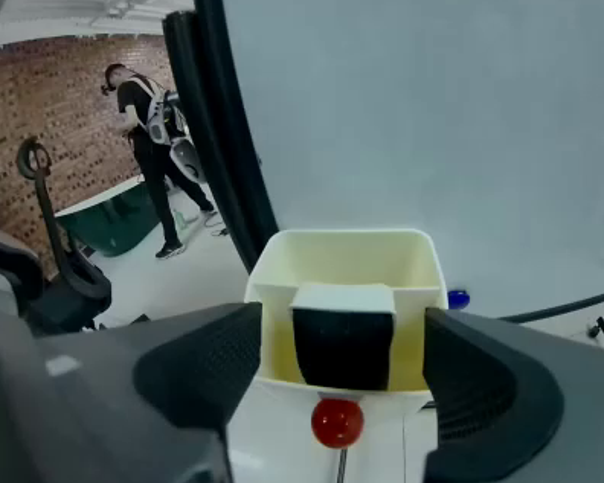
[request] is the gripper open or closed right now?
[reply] The gripper is open, with its fingers apart.
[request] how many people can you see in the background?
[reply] One
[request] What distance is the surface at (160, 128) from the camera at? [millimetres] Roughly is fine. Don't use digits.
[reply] one thousand six hundred ninety-seven millimetres
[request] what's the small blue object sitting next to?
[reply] The cream container
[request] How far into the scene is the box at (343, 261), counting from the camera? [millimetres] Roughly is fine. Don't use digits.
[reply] one hundred ninety millimetres
